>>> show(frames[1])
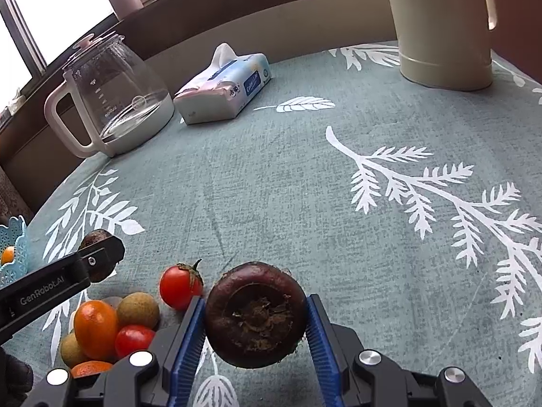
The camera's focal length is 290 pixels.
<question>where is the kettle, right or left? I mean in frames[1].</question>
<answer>left</answer>
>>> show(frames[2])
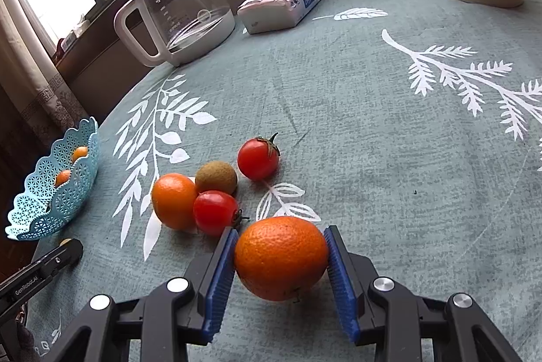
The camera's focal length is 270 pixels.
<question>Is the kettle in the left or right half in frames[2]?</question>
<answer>left</answer>
